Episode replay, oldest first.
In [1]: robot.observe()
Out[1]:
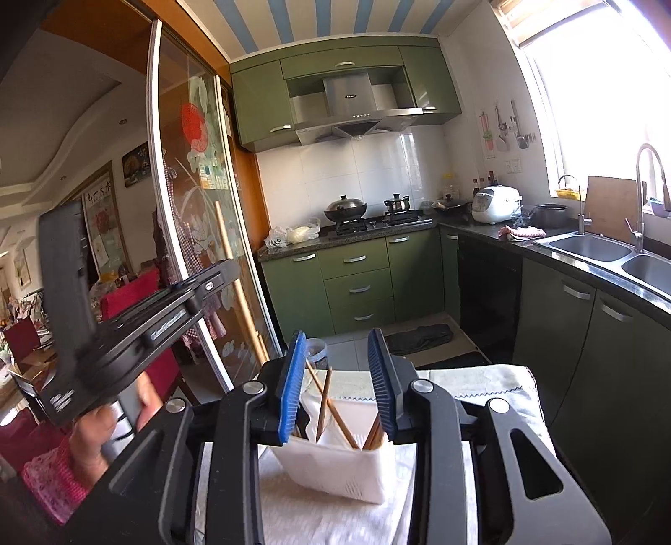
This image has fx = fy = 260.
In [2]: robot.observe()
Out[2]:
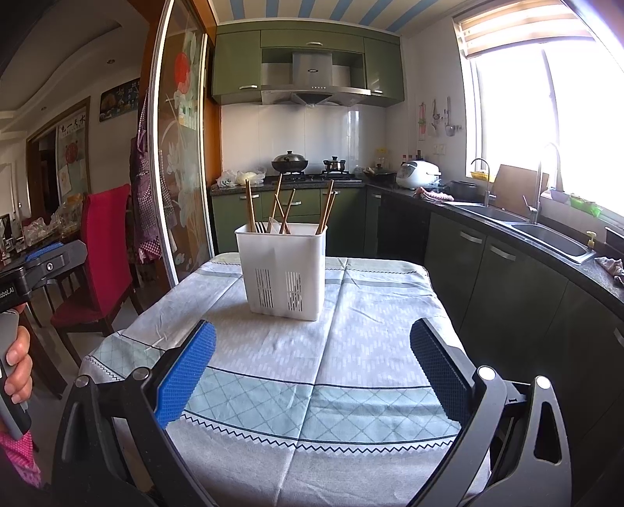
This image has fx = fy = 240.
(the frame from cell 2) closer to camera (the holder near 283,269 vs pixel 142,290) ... the holder near 283,269
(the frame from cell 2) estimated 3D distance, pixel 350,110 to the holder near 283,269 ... 236 cm
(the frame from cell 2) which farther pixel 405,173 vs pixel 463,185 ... pixel 405,173
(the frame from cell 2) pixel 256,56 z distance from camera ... 146 cm
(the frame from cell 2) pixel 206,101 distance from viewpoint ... 154 cm
